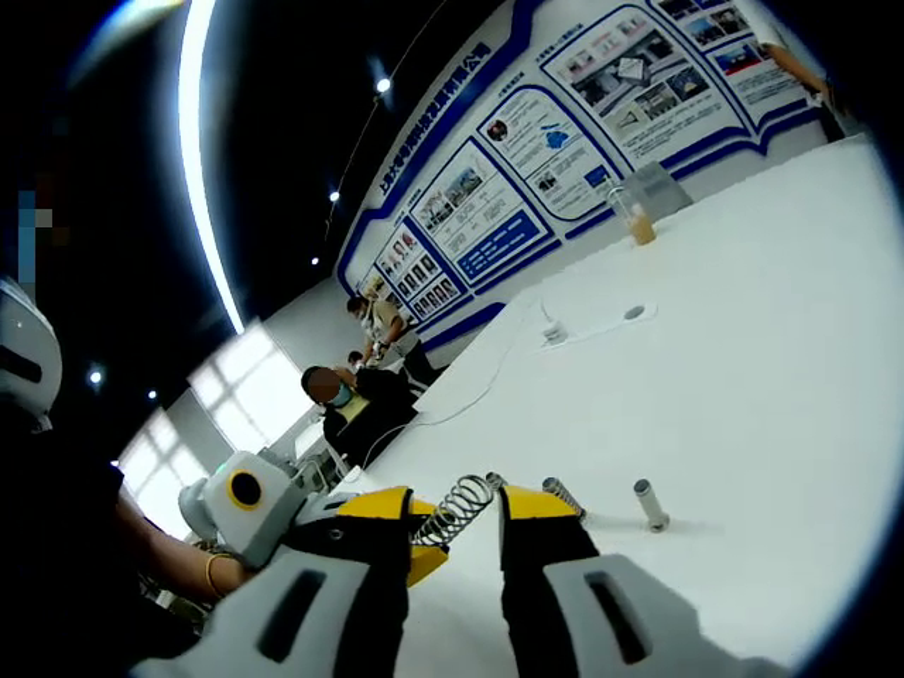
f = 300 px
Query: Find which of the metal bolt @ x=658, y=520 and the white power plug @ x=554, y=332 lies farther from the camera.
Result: The white power plug.
